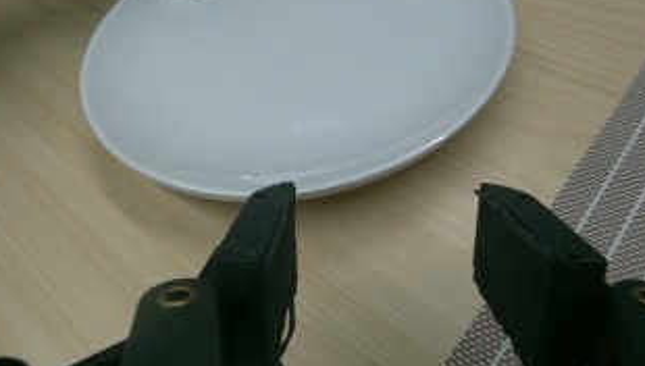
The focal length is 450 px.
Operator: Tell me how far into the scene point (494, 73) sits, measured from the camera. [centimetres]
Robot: about 17.9 cm
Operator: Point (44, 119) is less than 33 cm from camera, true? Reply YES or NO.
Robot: YES
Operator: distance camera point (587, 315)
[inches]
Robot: about 2.6 in
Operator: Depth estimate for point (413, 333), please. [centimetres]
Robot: about 14.9 cm
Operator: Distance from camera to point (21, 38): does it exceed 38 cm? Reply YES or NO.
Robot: NO
